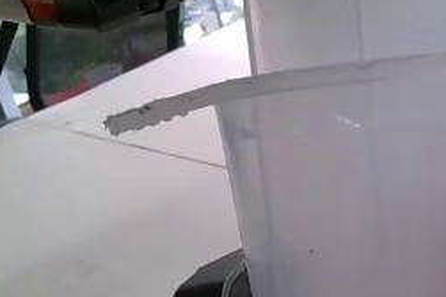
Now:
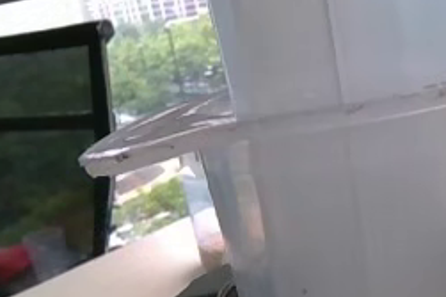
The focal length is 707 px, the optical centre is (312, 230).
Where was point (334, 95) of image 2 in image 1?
moved
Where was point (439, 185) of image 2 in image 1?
moved
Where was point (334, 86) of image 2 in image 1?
moved
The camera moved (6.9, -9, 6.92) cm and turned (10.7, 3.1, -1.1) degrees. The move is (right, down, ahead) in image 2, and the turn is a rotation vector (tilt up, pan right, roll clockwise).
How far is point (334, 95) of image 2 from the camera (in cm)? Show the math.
Match in image 1: it moved, so can't triangulate
Estimated depth ≈ 7.1 cm
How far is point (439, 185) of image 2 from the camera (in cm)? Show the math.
Match in image 1: it moved, so can't triangulate
Estimated depth ≈ 7.4 cm
